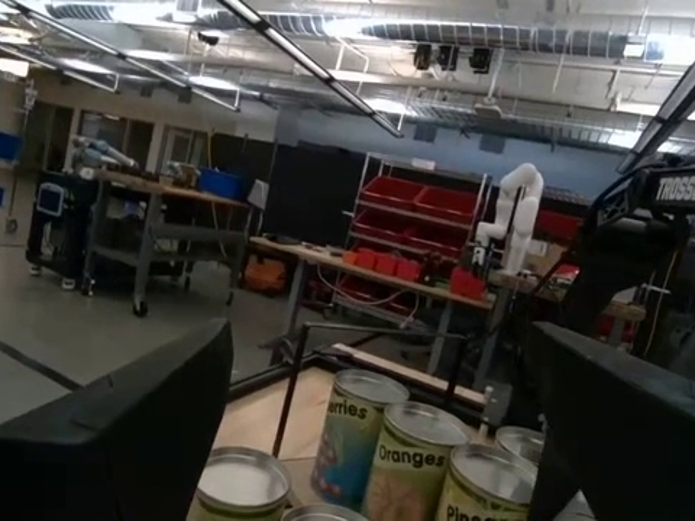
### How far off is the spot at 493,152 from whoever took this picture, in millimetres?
5053 millimetres

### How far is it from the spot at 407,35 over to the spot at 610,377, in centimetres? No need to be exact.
415 centimetres

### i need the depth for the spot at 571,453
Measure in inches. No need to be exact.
4 inches

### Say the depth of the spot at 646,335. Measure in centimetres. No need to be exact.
354 centimetres

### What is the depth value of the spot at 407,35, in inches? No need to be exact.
149 inches

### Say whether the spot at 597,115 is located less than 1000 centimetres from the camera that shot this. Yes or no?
yes

